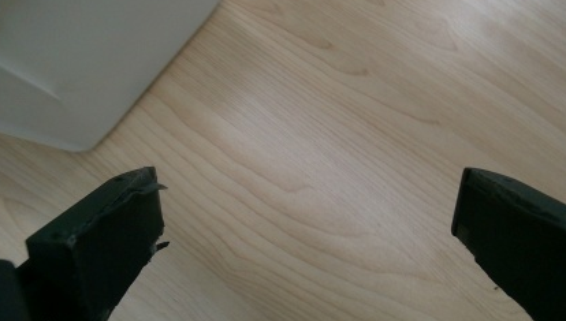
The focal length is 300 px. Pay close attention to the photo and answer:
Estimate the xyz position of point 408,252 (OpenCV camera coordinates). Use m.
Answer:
(0.085, 0.062, 0.200)

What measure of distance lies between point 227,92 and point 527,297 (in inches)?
7.49

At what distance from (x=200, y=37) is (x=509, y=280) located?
0.725 feet

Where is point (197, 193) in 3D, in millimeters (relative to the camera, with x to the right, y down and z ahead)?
(-57, 22, 198)

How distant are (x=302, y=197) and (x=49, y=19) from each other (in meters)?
0.158

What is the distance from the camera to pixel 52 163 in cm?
19.4

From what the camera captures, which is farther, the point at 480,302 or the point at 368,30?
the point at 368,30

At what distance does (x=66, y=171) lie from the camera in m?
0.194

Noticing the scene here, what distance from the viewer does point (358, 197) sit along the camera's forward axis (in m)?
0.204

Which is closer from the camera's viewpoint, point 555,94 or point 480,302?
point 480,302

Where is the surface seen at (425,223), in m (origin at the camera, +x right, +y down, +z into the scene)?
(0.099, 0.043, 0.205)

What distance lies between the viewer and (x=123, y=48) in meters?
0.160

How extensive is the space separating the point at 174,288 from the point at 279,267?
0.221 ft

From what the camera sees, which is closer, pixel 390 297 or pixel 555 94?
pixel 390 297

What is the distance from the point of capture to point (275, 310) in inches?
7.40

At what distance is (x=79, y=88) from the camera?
0.149 meters

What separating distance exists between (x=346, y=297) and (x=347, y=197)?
0.065 metres

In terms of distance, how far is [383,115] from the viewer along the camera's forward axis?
21.6cm

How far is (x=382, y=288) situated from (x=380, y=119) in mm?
116

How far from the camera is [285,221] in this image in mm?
198

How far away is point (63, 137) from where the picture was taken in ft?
0.531
